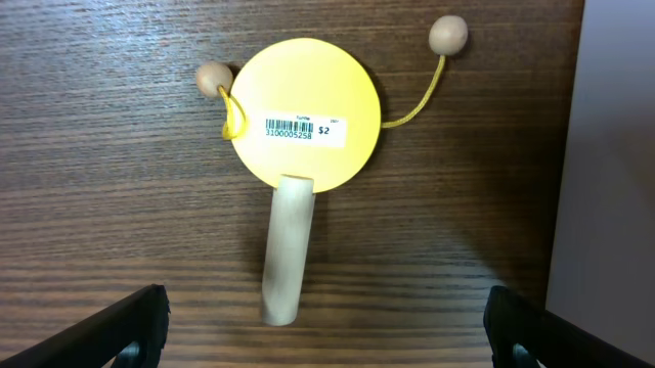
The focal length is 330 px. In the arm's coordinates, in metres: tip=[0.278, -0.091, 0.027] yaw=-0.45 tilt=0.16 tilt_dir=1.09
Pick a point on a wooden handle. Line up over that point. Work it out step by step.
Wooden handle: at (292, 211)
Where the gripper would land: (325, 239)
Error right in the picture ≈ -0.011 m
Error up in the picture ≈ 0.019 m
Picture right, in the arm's axes = (cos(yaw), sin(yaw)) = (cos(-0.45), sin(-0.45)) = (0.900, -0.435)
Picture up, in the arm's axes = (-sin(yaw), cos(yaw)) = (0.435, 0.900)
Move = error right × picture right + error up × picture up = -0.011 × (0.900, -0.435) + 0.019 × (0.435, 0.900) = (-0.002, 0.022) m
Target = tip + move = (0.278, -0.091) + (-0.002, 0.022) = (0.276, -0.069) m
Distance to move = √((-0.002)² + 0.022²) = 0.022 m
Already lined up (within 0.02 m)? 0.022 ≥ 0.02, so no
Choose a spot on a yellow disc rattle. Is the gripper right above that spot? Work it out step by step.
Yellow disc rattle: at (303, 124)
Where the gripper would land: (325, 239)
Error right in the picture ≈ -0.007 m
Error up in the picture ≈ 0.048 m
Picture right, in the arm's axes = (cos(yaw), sin(yaw)) = (cos(-0.45), sin(-0.45)) = (0.900, -0.435)
Picture up, in the arm's axes = (-sin(yaw), cos(yaw)) = (0.435, 0.900)
Move = error right × picture right + error up × picture up = -0.007 × (0.900, -0.435) + 0.048 × (0.435, 0.900) = (0.015, 0.046) m
Target = tip + move = (0.278, -0.091) + (0.015, 0.046) = (0.293, -0.045) m
Distance to move = √(0.015² + 0.046²) = 0.048 m
Lined up (within 0.02 m)? 0.048 ≥ 0.02, so no
